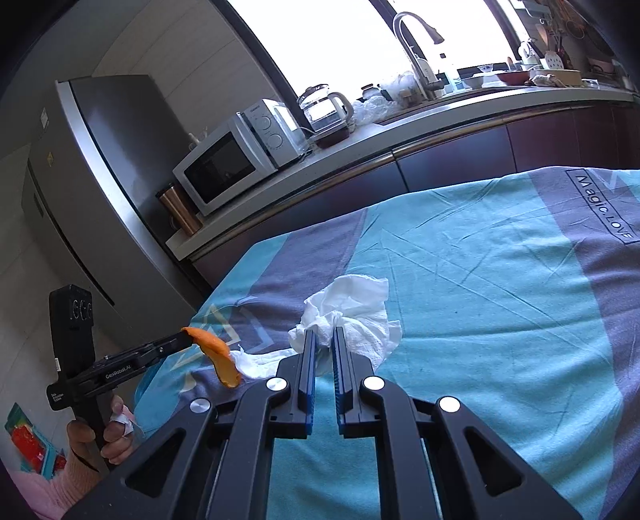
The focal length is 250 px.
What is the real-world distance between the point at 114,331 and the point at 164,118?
1.163m

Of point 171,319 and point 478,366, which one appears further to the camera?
point 171,319

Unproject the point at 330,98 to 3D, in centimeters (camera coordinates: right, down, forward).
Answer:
(3.3, -69.2, 76.5)

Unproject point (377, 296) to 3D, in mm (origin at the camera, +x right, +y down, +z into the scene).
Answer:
(35, 12, 153)

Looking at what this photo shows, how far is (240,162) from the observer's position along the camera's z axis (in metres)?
0.733

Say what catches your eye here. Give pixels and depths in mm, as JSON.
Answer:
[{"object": "crumpled white paper tissue", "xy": [351, 316], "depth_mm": 147}]

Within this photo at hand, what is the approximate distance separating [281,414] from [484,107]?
2.300ft

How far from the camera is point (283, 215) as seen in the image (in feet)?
2.108

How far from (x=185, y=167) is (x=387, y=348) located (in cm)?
94.9

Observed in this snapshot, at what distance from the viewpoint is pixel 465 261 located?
20.3 centimetres

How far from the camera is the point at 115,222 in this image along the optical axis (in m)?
0.579

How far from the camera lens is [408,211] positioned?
314 millimetres

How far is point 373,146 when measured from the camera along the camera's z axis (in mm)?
513

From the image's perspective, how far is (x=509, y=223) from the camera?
201 mm

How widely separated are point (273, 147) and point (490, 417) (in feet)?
2.749

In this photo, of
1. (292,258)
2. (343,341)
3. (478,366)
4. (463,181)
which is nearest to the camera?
(343,341)

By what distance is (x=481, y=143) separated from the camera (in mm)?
454

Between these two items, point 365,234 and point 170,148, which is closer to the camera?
point 365,234
